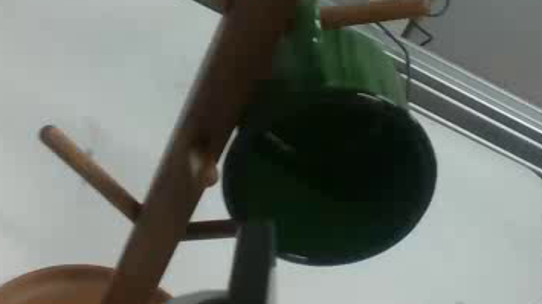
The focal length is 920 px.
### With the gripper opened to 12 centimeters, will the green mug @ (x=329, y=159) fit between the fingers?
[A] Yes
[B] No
A

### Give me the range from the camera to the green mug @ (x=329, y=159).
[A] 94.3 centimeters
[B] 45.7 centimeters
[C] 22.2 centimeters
B

